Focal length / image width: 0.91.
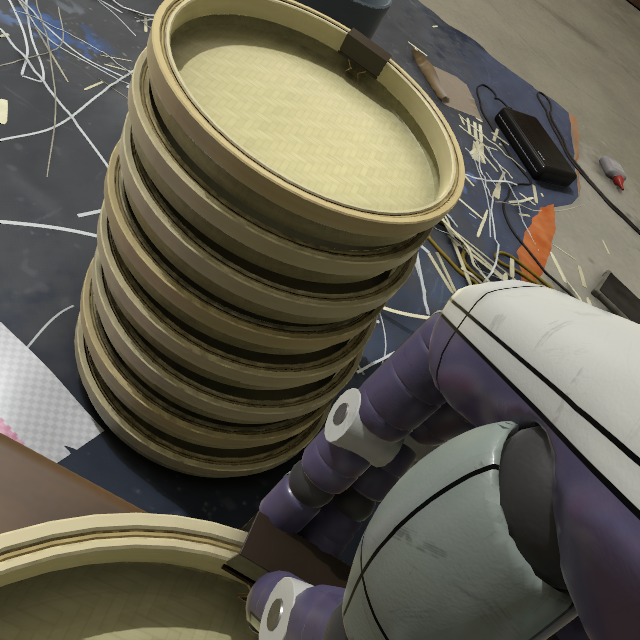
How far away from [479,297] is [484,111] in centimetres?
100.1

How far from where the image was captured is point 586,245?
2.925ft

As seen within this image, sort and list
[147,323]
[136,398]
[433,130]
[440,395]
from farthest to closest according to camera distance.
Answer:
[433,130], [136,398], [147,323], [440,395]

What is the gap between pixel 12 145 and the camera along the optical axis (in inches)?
18.83

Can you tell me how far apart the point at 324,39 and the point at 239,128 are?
124mm

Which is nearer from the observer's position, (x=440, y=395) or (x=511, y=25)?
(x=440, y=395)

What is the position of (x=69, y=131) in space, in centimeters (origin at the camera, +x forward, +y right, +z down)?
(51.8, -22.1, -16.7)

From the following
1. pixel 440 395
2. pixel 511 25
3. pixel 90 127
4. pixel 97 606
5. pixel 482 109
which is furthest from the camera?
pixel 511 25

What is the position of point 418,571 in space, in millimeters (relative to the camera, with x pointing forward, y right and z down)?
(83, 14, 36)

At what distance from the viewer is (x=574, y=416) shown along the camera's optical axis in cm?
7.4

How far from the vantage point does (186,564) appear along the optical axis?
16.8 cm

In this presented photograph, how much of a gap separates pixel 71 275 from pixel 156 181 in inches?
6.86

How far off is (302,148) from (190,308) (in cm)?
11.0

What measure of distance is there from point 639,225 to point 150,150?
3.312 ft

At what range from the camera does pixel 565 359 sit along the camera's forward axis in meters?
0.08

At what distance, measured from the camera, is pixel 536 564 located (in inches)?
3.01

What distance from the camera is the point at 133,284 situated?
325 millimetres

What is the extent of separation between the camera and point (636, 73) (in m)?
1.81

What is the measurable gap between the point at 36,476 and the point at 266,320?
0.19m

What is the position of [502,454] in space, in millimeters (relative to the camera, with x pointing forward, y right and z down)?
(83, 26, 19)

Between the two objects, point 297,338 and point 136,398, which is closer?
point 297,338

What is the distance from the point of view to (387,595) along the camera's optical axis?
0.286ft

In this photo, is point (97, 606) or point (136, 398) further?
point (136, 398)
